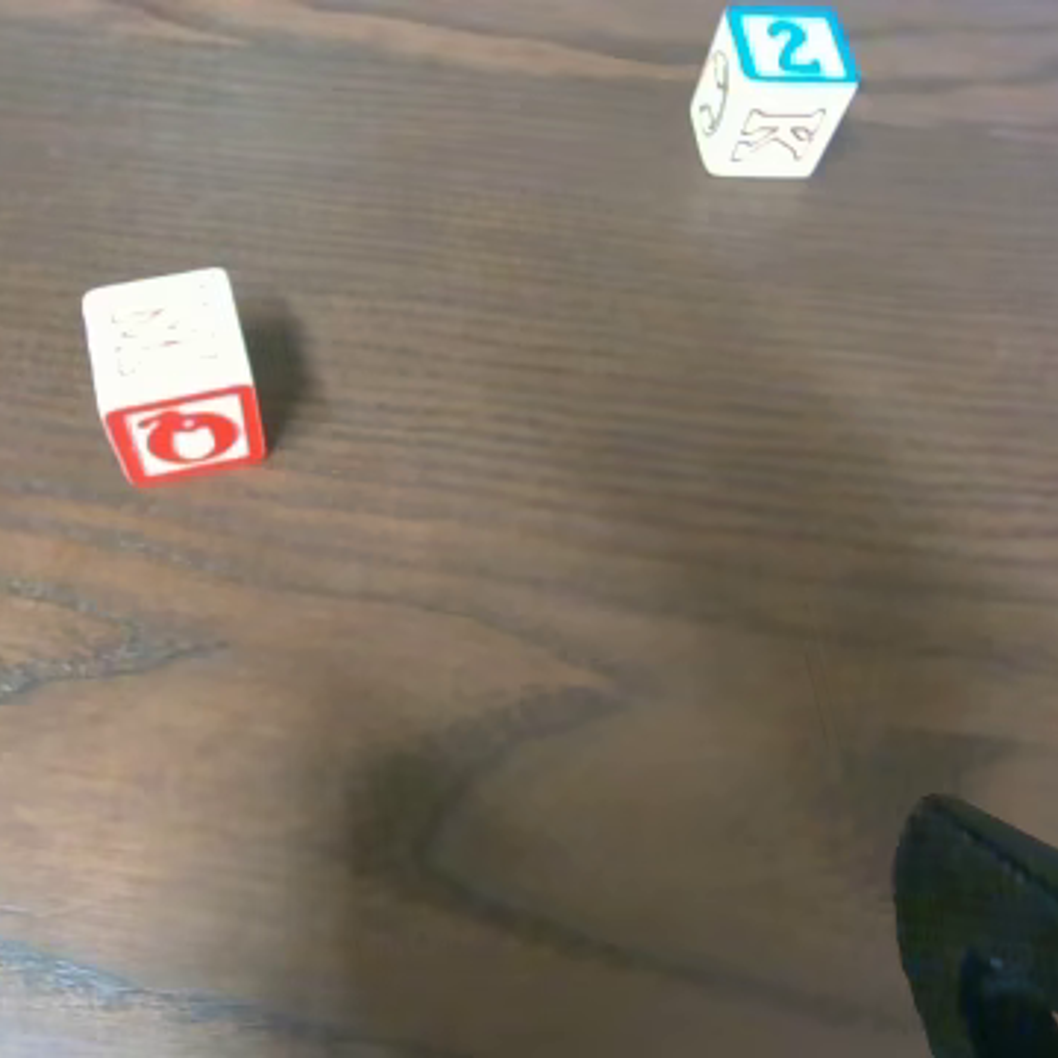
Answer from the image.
(1) Does a 1.7 centimeters opening suffice to grasp the picture block located at (177, 374) across its width?
Solution: No.
(2) Give the depth of the picture block located at (177, 374) relative to the camera. Answer in cm.
Solution: 18.4 centimeters.
